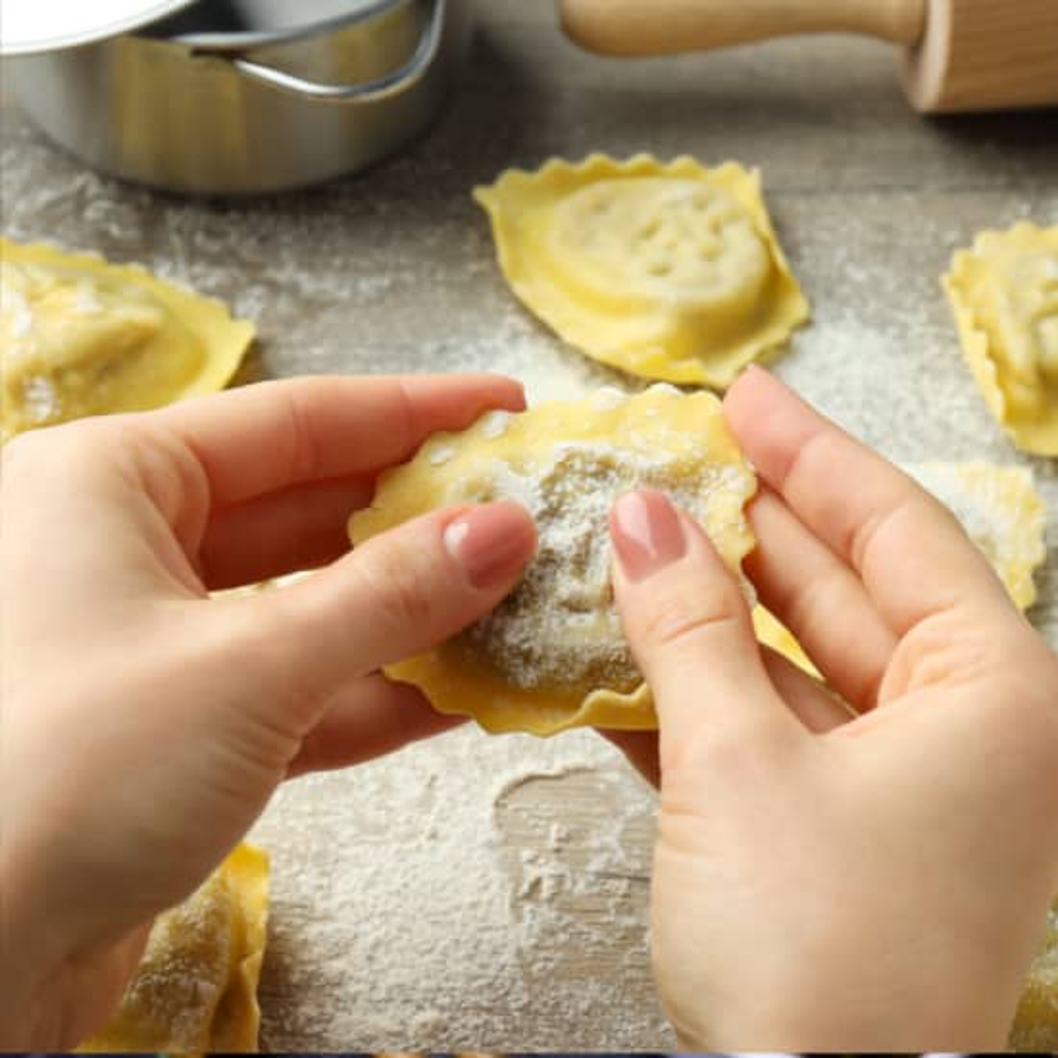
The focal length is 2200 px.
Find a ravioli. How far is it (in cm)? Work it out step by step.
Pixel: (574, 553)
Edge pixels: (466, 710), (662, 387)
Size in the image = √((662 − 466)² + (710 − 387)²) = 378 px
Actual size ≈ 6.9 cm
Distance from the camera = focal length × actual size ÷ size in the image = 2200 × 6.9 ÷ 378 = 40.2 cm
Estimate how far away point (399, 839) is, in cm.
45.3
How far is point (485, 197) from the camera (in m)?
0.558
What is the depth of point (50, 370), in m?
0.496
